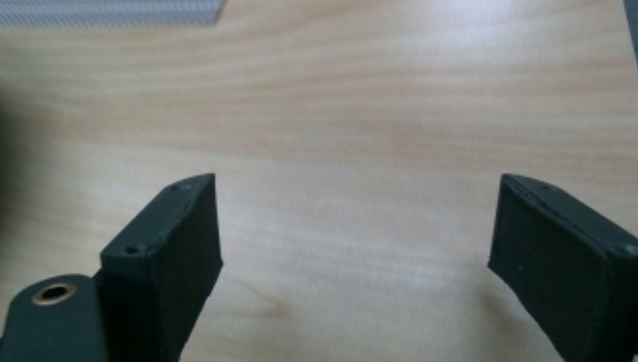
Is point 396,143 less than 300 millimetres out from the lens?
yes
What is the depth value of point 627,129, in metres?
approximately 0.129 metres
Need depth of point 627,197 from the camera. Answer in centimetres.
approximately 11.8 centimetres
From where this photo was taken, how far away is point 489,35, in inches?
approximately 6.2 inches
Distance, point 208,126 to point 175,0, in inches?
approximately 3.4 inches
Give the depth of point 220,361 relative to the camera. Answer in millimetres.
approximately 115 millimetres
